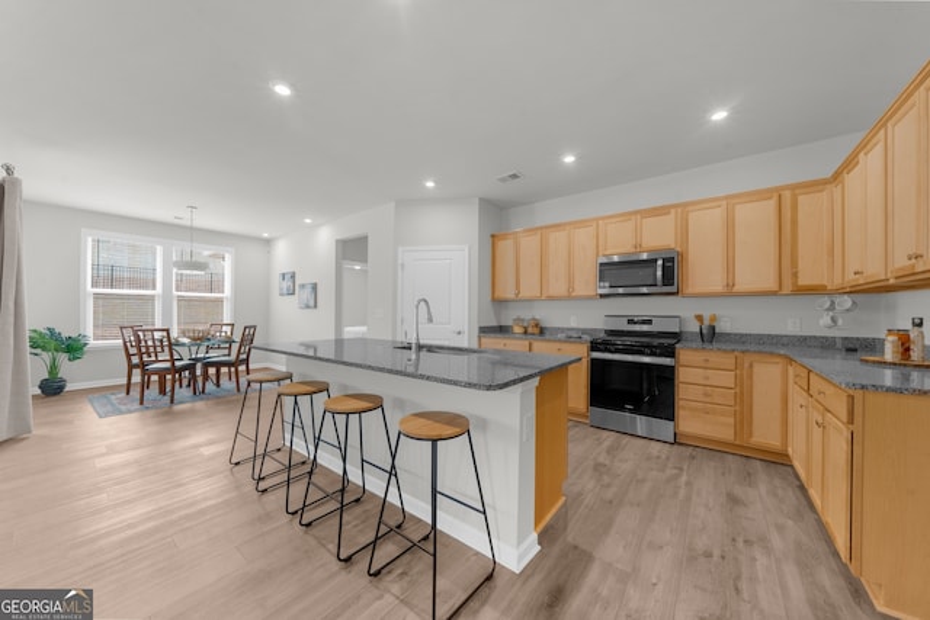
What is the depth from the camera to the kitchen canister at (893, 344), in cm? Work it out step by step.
Opposite edges: (892, 329), (892, 362)
Physical size parallel to the image plane: about 19.5 cm
Apparent size = 362 - 329 = 33 px
Focal length: about 350 px
Depth = focal length * physical size / apparent size = 350 * 19.5 / 33 = 206.8 cm
